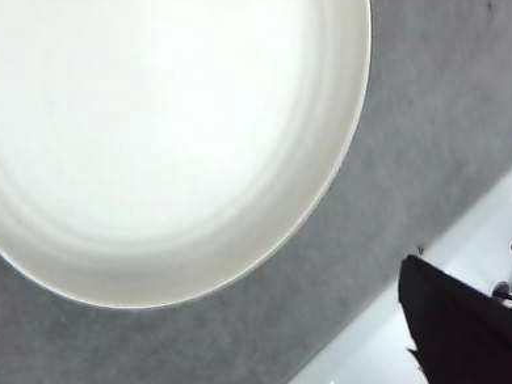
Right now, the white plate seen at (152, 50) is 15.7 cm from the gripper tips.
